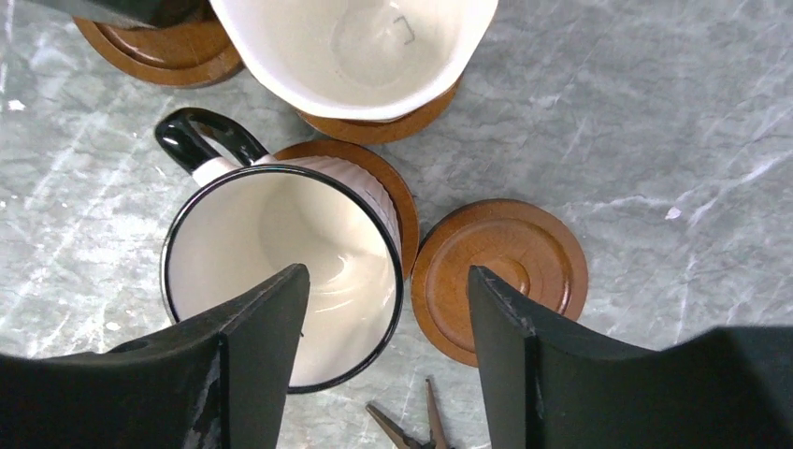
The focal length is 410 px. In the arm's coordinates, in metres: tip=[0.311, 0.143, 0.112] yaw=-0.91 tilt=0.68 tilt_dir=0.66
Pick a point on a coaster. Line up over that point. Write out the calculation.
Coaster: pixel (499, 234)
Going straight down, the gripper lands at: (388, 273)
Gap right in the image ≈ 0.062 m
Gap up in the image ≈ -0.006 m, ignoring height (the point only appears above the landing spot because of the viewpoint)
Image right, in the arm's axes = (cos(yaw), sin(yaw)) = (cos(-0.91), sin(-0.91)) = (0.614, -0.790)
Image up, in the arm's axes = (-sin(yaw), cos(yaw)) = (0.790, 0.614)
Move = gap right × image right + gap up × image up = 0.062 × (0.614, -0.790) + (-0.006) × (0.790, 0.614) = (0.033, -0.053) m
New position = tip + move = (0.311, 0.143) + (0.033, -0.053) = (0.344, 0.090) m
Distance to move = √(0.033² + (-0.053)²) = 0.062 m
Lined up before moving (within 0.02 m)? 0.062 ≥ 0.02, so no
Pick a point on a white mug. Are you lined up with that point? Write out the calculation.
White mug: pixel (276, 214)
Going straight down, the gripper lands at: (388, 273)
Gap right in the image ≈ -0.069 m
Gap up in the image ≈ 0.007 m
Image right, in the arm's axes = (cos(yaw), sin(yaw)) = (cos(-0.91), sin(-0.91)) = (0.614, -0.790)
Image up, in the arm's axes = (-sin(yaw), cos(yaw)) = (0.790, 0.614)
Move = gap right × image right + gap up × image up = -0.069 × (0.614, -0.790) + 0.007 × (0.790, 0.614) = (-0.037, 0.059) m
New position = tip + move = (0.311, 0.143) + (-0.037, 0.059) = (0.274, 0.202) m
Distance to move = √((-0.037)² + 0.059²) = 0.070 m
Lined up (within 0.02 m)? 0.070 ≥ 0.02, so no
